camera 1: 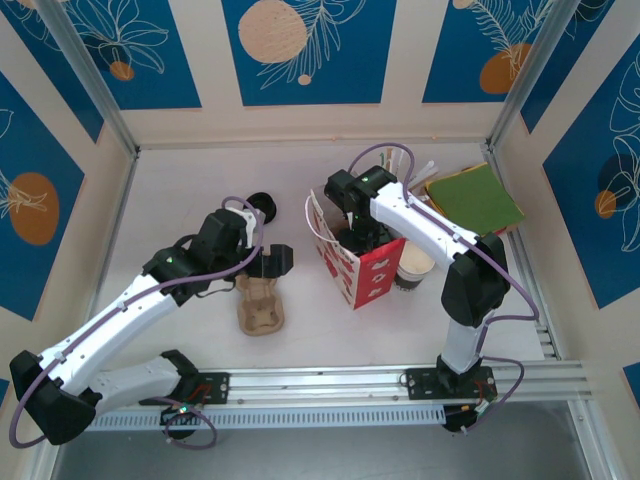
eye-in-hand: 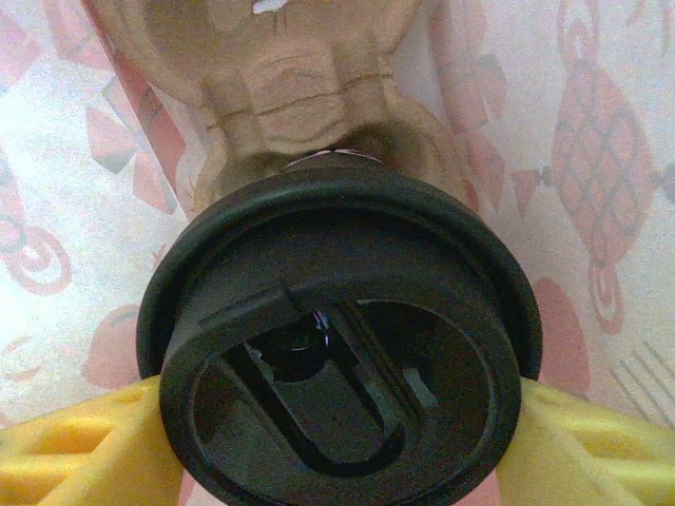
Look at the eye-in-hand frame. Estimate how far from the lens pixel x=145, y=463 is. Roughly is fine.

7cm

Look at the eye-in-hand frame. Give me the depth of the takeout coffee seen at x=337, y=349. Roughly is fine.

8cm

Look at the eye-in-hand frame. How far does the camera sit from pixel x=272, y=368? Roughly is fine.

8cm

